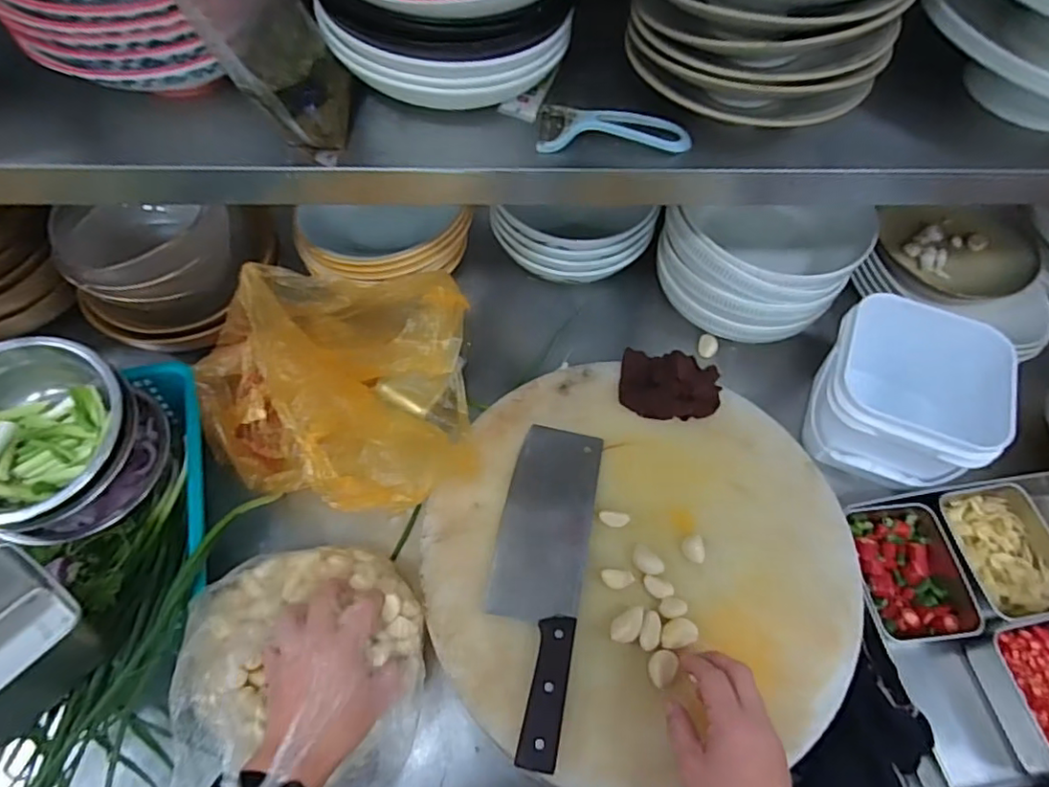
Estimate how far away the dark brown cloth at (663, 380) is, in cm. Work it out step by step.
Edges: (618, 386), (721, 387)
Physical size ≈ 11.3 cm
Size in the image = √((721 − 618)² + (387 − 386)²) = 103 px
Focal length ≈ 590 px
Distance from the camera = focal length × physical size ÷ size in the image = 590 × 11.3 ÷ 103 = 64.7 cm
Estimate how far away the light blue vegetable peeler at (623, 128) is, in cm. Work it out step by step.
Edges: (538, 130), (688, 132)
Physical size ≈ 13.6 cm
Size in the image = √((688 − 538)² + (132 − 130)²) = 150 px
Distance from the camera = focal length × physical size ÷ size in the image = 590 × 13.6 ÷ 150 = 53.5 cm
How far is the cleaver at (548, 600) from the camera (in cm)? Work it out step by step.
Edges: (568, 430), (517, 767)
Physical size ≈ 31.6 cm
Size in the image = √((568 − 517)² + (767 − 430)²) = 341 px
Distance from the camera = focal length × physical size ÷ size in the image = 590 × 31.6 ÷ 341 = 54.7 cm
